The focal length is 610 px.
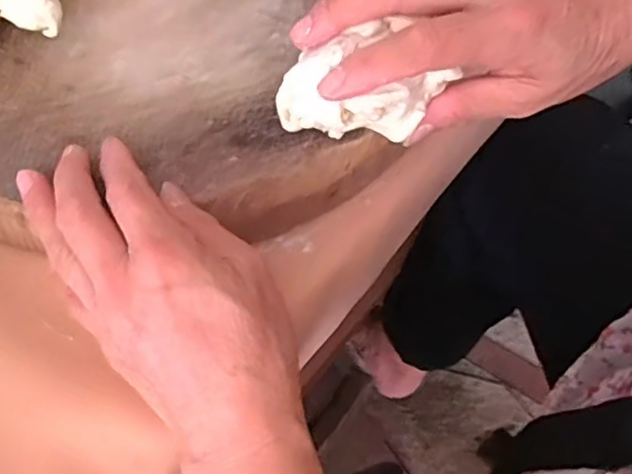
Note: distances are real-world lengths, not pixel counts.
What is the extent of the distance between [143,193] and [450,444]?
0.844 m

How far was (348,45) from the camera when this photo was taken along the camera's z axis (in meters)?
0.263

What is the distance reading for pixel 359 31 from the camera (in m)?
0.267

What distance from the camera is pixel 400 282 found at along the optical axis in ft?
2.216

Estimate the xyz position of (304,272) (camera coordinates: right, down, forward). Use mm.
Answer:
(-6, 18, 308)

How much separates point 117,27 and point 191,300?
0.620 feet

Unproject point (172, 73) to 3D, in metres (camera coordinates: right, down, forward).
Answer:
(-0.074, -0.084, 0.312)

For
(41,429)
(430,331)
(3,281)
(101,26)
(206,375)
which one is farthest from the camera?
(430,331)

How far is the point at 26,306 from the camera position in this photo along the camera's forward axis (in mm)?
275

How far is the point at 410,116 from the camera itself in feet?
0.905

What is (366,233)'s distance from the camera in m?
0.333

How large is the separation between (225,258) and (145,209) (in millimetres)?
38

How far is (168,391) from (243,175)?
0.344 ft

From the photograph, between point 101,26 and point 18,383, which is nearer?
point 18,383

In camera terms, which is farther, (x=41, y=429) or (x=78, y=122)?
(x=78, y=122)

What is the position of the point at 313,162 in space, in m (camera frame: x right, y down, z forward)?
(-0.002, -0.034, 0.288)

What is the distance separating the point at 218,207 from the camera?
0.276 metres

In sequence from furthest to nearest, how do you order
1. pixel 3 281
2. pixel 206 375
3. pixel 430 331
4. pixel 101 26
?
pixel 430 331, pixel 101 26, pixel 3 281, pixel 206 375

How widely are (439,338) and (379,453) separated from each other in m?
0.330

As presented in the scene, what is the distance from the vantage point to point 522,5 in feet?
0.833

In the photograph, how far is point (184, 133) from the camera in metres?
0.290

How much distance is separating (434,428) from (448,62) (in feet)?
2.701

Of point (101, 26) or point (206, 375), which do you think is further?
point (101, 26)
